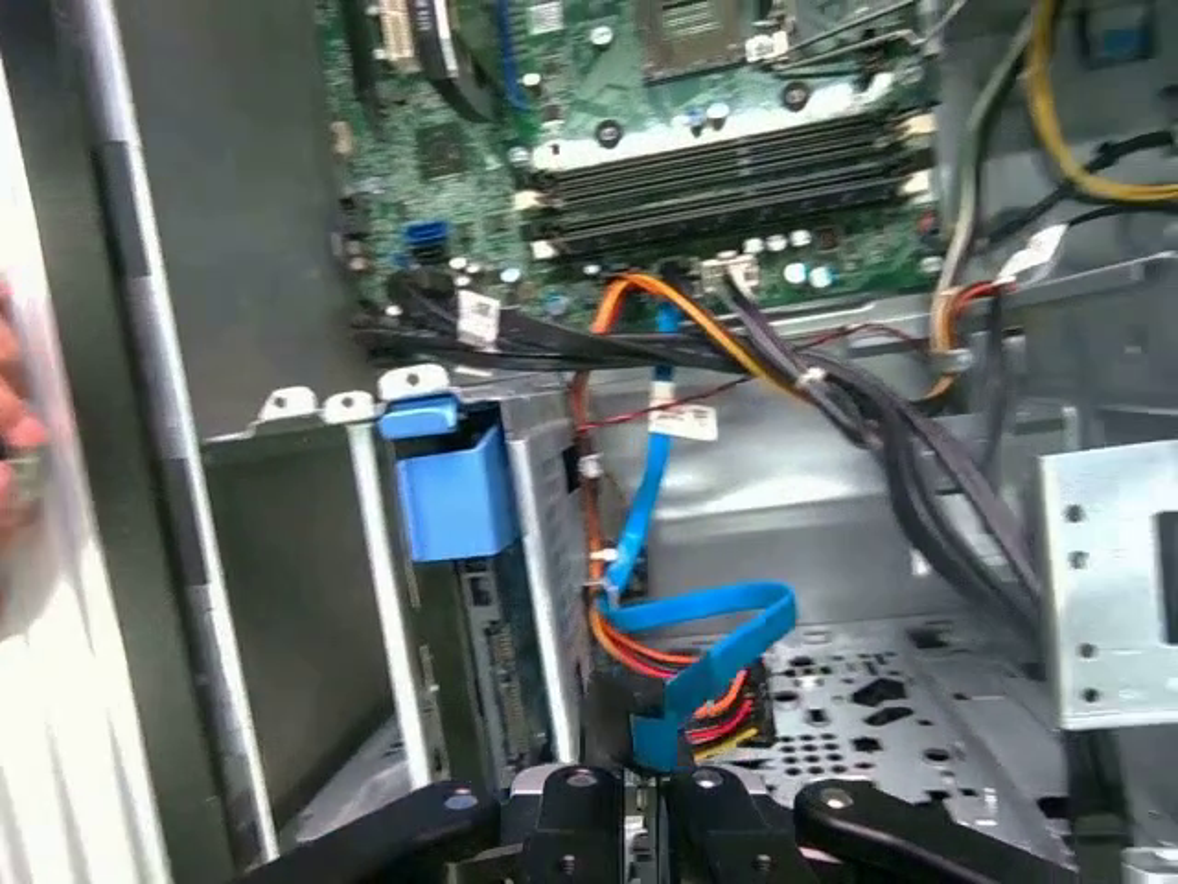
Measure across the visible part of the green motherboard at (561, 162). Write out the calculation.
True span ≈ 24.3 cm
Edge pixels: (339, 162), (932, 162)
Span in pixels = 932 - 339 = 593 px
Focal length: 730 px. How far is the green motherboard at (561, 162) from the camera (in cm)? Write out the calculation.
Distance from the camera = focal length × true span / span in pixels = 730 × 24.3 / 593 = 29.9 cm
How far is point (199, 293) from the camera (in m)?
0.194
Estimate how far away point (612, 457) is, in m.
0.332
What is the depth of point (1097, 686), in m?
0.156
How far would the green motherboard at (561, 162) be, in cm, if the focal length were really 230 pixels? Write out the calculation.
Distance from the camera = focal length × true span / span in pixels = 230 × 24.3 / 593 = 9.4 cm
